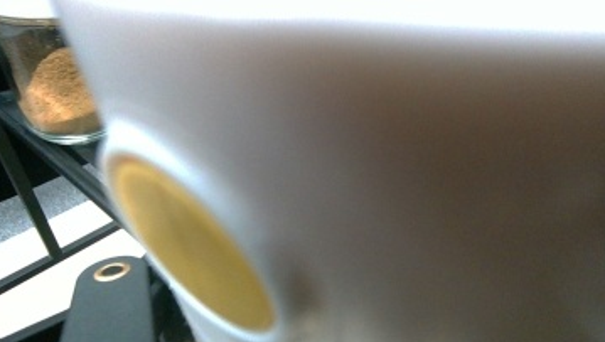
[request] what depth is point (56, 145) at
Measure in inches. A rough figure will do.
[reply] 10
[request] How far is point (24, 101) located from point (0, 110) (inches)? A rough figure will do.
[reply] 2
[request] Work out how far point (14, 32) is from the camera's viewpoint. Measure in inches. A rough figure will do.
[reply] 8
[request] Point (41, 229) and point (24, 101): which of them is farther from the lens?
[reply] point (41, 229)
